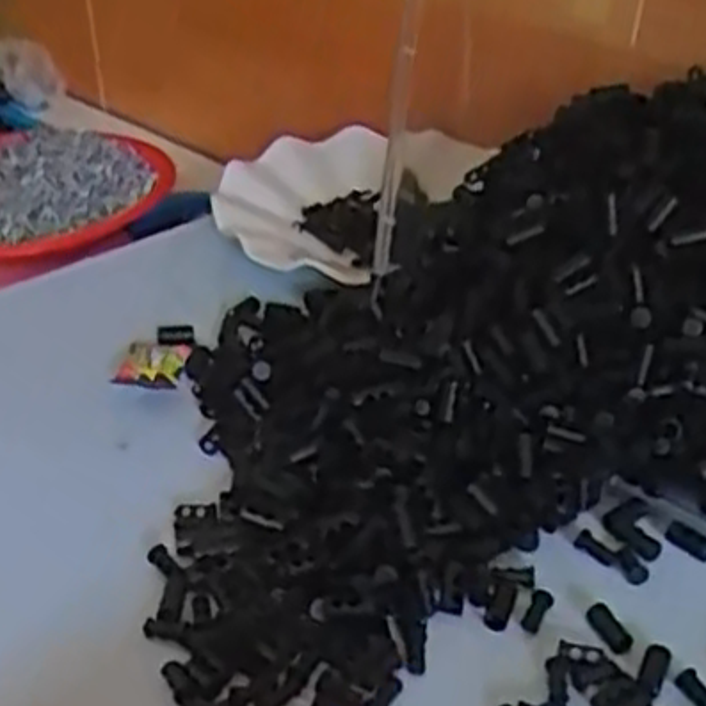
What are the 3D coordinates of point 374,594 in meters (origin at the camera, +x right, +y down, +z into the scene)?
(0.008, 0.086, 0.404)

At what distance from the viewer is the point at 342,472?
460 millimetres

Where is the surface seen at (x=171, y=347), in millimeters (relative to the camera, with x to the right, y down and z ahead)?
(-88, -3, 549)

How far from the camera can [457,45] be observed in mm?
747

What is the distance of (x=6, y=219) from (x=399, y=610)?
0.54 meters

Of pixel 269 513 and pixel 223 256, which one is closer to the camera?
pixel 269 513

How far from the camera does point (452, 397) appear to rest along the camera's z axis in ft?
1.55

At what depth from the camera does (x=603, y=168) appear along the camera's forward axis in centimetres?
51.8

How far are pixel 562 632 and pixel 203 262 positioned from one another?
31.4cm

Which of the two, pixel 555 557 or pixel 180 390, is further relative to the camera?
pixel 180 390

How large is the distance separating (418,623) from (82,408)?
0.682 ft

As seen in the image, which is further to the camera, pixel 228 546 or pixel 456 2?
pixel 456 2

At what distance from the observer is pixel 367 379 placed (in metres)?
0.49

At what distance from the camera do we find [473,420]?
476 mm

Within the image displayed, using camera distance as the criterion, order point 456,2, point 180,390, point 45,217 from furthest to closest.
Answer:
point 45,217 → point 456,2 → point 180,390

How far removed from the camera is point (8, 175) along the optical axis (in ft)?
2.96

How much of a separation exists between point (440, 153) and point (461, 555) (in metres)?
0.36

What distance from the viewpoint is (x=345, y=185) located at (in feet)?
2.37

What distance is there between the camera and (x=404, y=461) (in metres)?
0.46

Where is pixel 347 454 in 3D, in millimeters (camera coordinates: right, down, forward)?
(-2, 42, 468)

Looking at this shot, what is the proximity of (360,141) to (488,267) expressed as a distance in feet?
0.73

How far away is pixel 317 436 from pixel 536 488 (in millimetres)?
96

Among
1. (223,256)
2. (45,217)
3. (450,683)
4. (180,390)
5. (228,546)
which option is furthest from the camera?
(45,217)
